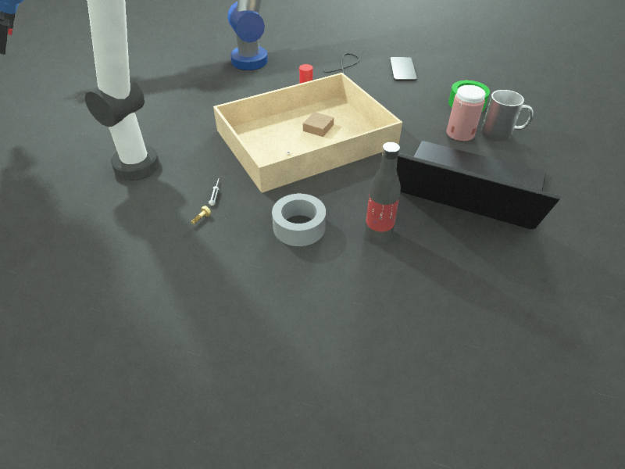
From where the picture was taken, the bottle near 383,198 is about 0.92 m away.
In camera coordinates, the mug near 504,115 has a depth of 1.22 m.
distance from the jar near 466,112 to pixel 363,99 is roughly 0.28 m
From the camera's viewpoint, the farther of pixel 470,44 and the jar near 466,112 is pixel 470,44.
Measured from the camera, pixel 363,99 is 1.32 m away.
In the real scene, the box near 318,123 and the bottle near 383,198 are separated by 0.45 m, point to point.
